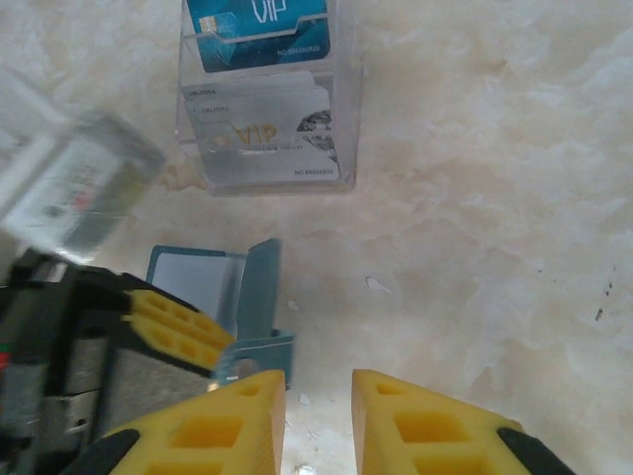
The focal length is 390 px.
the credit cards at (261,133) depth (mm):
237
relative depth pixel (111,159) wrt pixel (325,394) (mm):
-113
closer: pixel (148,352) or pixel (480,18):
pixel (148,352)
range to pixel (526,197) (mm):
215
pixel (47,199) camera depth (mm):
106
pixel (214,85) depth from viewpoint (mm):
230
